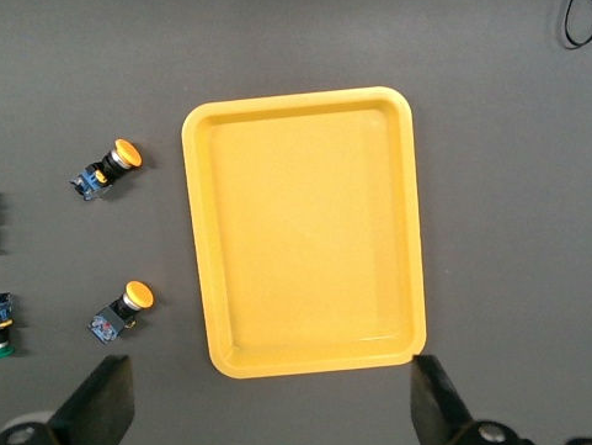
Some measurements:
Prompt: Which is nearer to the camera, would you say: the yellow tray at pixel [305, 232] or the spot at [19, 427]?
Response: spot at [19, 427]

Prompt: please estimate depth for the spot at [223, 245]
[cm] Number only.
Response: 59.5

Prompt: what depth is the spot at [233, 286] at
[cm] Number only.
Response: 60.2

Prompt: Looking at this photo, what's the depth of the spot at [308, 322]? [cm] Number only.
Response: 60.7

